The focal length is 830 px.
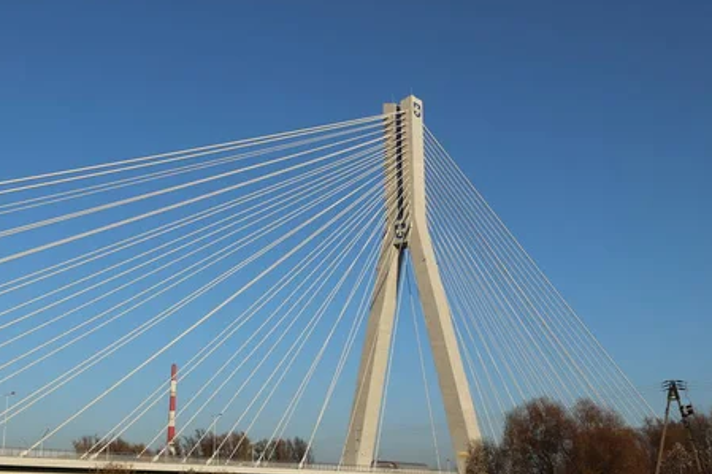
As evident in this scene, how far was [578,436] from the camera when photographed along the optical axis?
130 ft

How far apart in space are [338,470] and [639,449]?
14.5 m

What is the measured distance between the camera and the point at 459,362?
38393 millimetres

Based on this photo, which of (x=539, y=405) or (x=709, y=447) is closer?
(x=539, y=405)

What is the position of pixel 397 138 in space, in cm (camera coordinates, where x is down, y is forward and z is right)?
(-481, 4085, 201)

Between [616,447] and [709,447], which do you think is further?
[709,447]

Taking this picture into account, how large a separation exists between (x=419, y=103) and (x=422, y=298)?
995 cm

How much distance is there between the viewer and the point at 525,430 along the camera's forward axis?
4128 centimetres

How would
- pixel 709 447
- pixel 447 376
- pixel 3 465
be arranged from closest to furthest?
1. pixel 3 465
2. pixel 447 376
3. pixel 709 447

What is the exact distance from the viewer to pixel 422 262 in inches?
1504

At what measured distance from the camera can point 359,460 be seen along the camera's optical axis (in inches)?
1545

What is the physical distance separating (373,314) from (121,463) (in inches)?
537

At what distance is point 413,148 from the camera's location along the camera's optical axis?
1574 inches

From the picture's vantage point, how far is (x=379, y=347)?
39.0 m

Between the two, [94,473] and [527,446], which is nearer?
[94,473]

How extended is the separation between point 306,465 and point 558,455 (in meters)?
12.4

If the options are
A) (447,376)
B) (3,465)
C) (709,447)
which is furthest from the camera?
(709,447)

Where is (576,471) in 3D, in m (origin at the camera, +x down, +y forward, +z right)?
(10.90, 38.97, 10.22)

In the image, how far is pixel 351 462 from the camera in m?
39.5

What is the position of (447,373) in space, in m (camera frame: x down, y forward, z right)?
(6.21, 37.99, 4.18)

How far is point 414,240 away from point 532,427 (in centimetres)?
1133

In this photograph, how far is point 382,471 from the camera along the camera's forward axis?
4061 centimetres

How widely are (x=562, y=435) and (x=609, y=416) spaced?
254cm
